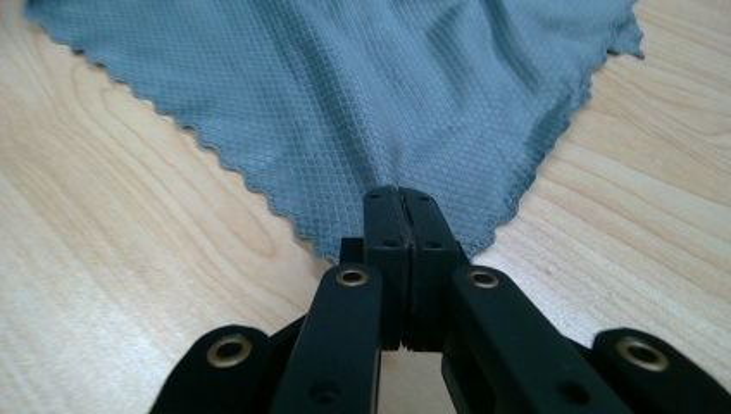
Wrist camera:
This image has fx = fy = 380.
1. Depth of the cloth near (362, 95) from the viewer?
13.4 cm.
2. Give the depth of the surface at (121, 40) relative to the camera.
16.5 cm.
3. which of the surface at (166, 221) and the surface at (619, 80) does the camera see from farther away
The surface at (619, 80).
4. How far from the surface at (666, 18) is the cloth near (362, 95)?
16.5 cm.
5. In terms of distance to the camera, which is greater: the surface at (666, 18) or the surface at (516, 211)?
The surface at (666, 18).
